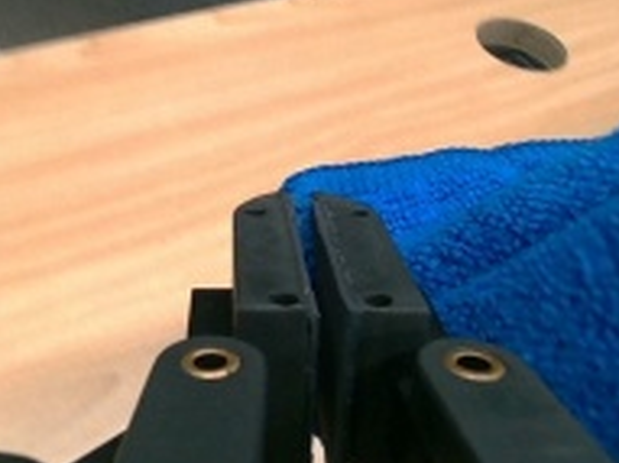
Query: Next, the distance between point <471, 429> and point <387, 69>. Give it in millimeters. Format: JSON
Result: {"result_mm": 306}
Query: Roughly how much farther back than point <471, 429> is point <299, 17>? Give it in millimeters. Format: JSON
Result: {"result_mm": 307}
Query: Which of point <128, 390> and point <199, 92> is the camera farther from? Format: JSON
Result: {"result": "point <199, 92>"}
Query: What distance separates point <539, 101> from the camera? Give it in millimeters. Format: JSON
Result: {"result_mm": 358}
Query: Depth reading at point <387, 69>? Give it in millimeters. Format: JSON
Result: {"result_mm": 353}
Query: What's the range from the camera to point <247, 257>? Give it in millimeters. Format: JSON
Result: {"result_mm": 89}
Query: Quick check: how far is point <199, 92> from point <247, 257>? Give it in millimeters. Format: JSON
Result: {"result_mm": 238}
